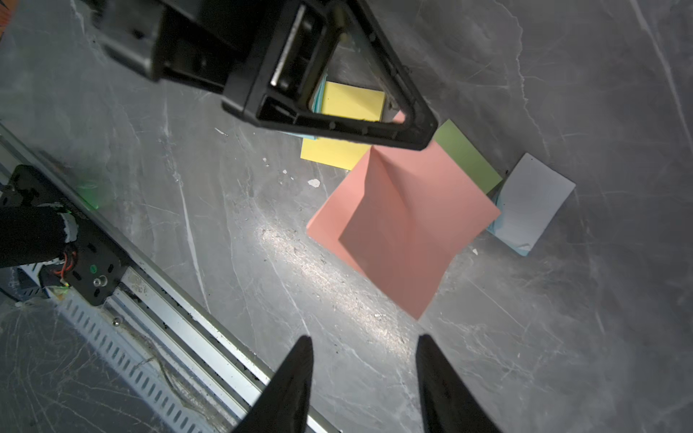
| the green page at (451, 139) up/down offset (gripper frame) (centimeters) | 4 up |
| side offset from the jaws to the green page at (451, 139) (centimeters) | 9 right |
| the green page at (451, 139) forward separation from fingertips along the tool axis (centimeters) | 18 |
